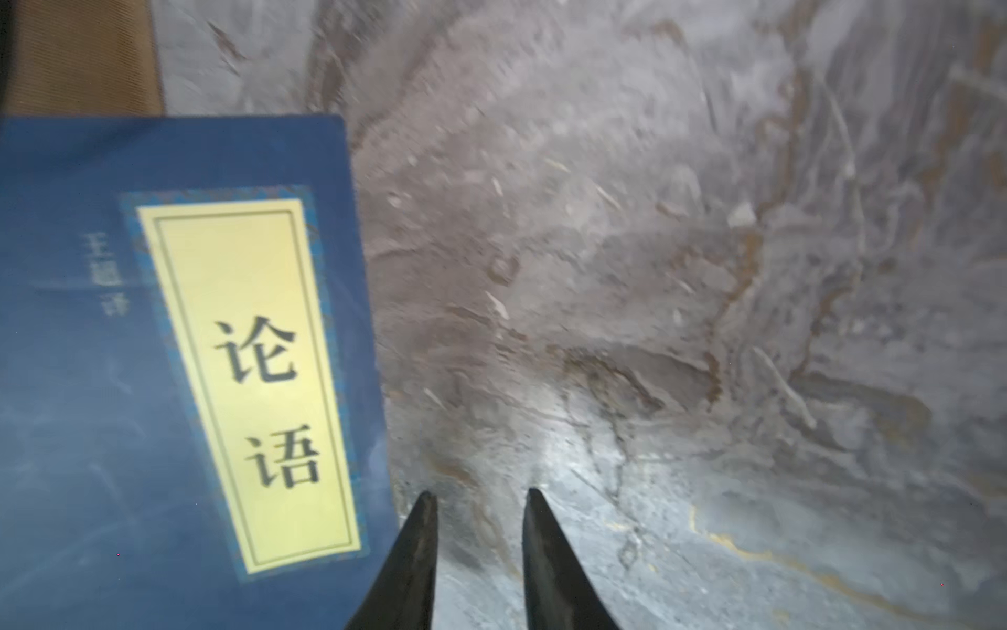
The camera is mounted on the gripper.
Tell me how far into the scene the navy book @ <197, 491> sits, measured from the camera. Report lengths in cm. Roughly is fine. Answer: roughly 9 cm
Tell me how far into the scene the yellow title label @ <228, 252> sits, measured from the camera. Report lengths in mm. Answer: roughly 79 mm
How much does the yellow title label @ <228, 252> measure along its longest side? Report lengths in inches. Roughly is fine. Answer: roughly 4 in
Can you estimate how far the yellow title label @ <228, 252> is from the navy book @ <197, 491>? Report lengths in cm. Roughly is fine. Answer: roughly 6 cm
